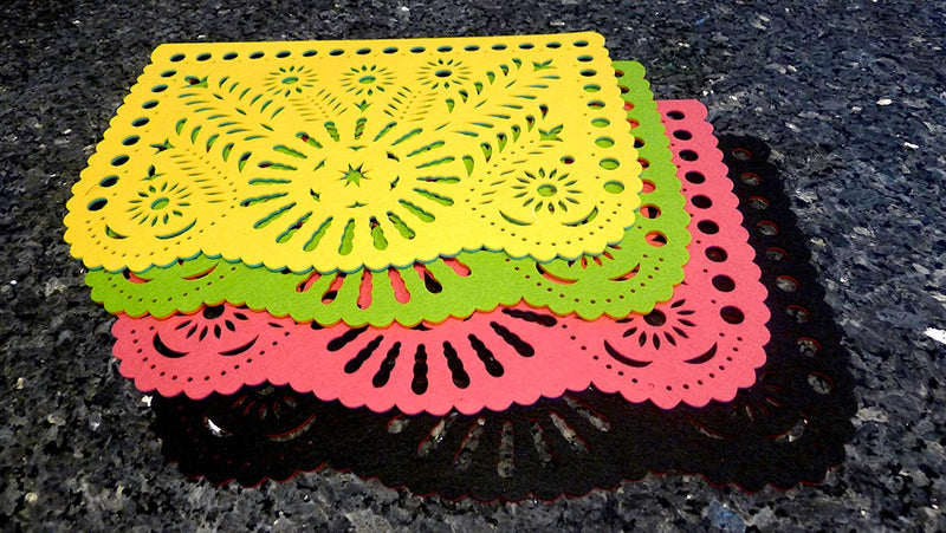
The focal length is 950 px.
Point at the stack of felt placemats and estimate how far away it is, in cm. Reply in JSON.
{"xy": [427, 258], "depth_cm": 67.7}
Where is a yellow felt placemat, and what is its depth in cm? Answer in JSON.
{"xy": [363, 156], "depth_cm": 75.3}
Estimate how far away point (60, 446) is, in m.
0.629
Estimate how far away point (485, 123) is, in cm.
77.4
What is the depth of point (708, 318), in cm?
65.3
